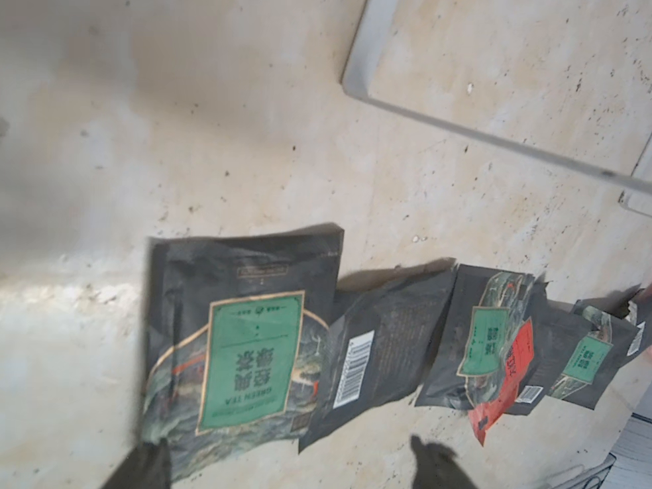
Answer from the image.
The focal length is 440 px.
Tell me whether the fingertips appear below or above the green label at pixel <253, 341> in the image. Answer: below
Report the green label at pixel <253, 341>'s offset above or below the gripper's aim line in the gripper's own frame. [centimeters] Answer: down 2.7 cm
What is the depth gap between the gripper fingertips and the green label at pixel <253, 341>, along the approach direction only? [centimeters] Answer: 6.1 cm
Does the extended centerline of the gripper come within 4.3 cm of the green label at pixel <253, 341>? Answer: yep
